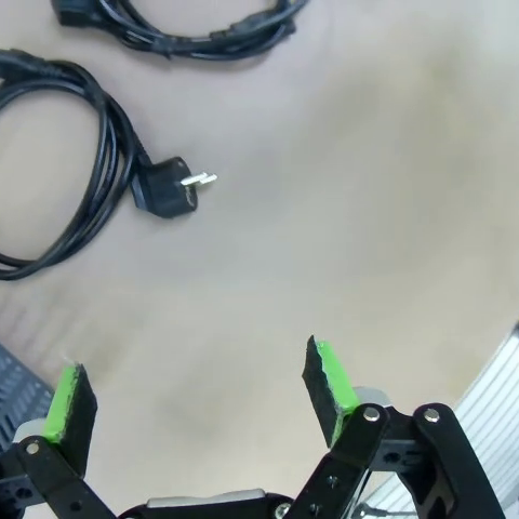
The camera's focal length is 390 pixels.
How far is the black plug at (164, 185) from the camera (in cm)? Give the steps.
Real size: about 4.4 cm
Endpoints: (137, 172), (197, 202)
Size in the image = sqrt((197 - 137)^2 + (202 - 172)^2) = 67 px
Distance = focal length * real size / size in the image = 390 * 4.4 / 67 = 25.6 cm
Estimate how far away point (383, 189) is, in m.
0.27
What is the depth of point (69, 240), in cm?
25.3
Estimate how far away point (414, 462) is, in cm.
8.8
